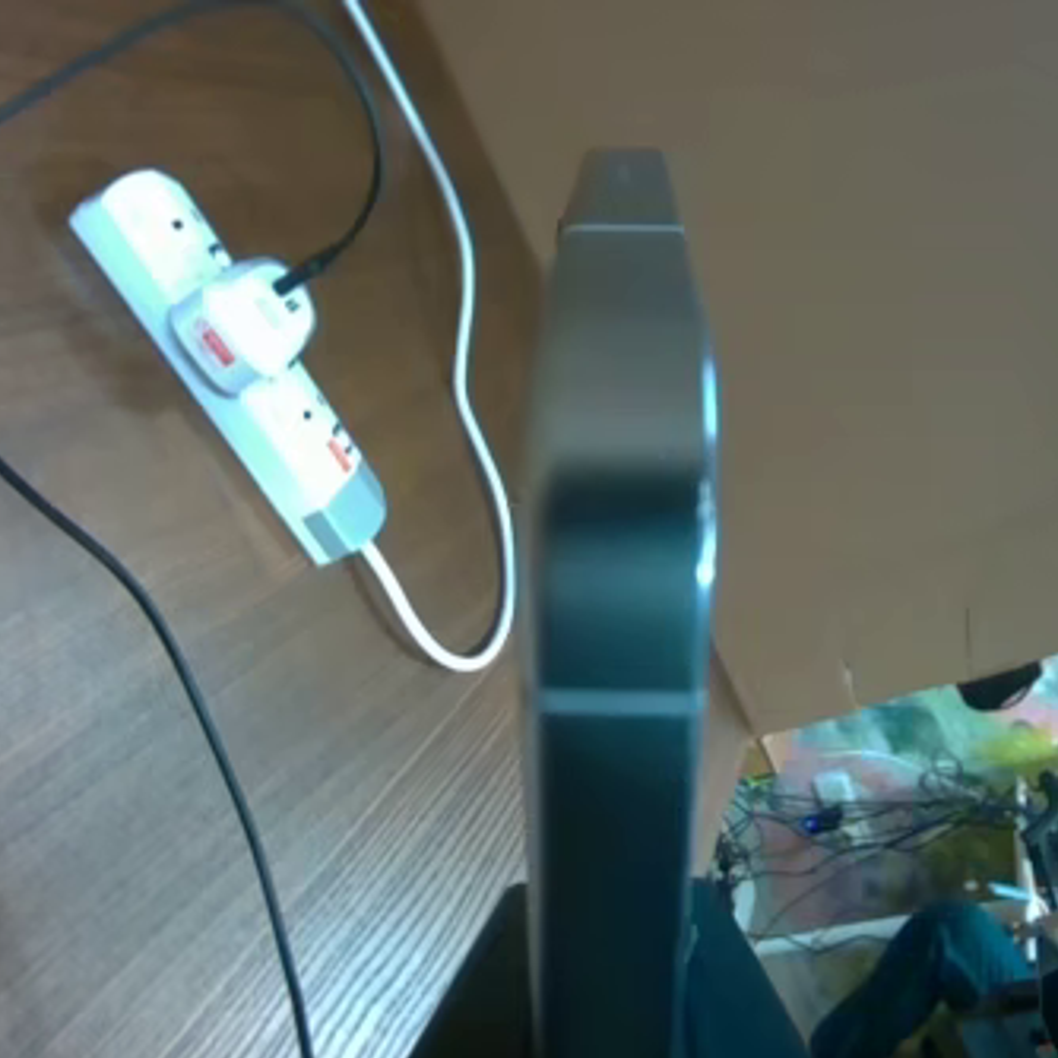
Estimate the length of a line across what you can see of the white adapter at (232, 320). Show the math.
True size ≈ 20.6 cm
Opposite edges: (127, 175), (382, 526)
Size in the image = √((382 − 127)² + (526 − 175)²) = 434 px
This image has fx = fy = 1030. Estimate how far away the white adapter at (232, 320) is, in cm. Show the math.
Depth = focal length × true size ÷ size in the image = 1030 × 20.6 ÷ 434 = 48.9 cm
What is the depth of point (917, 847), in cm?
236.3
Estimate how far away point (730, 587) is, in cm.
94.7
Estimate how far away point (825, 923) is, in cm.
239.6
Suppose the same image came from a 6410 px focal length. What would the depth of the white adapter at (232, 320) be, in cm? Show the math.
Depth = focal length × true size ÷ size in the image = 6410 × 20.6 ÷ 434 = 304.3 cm
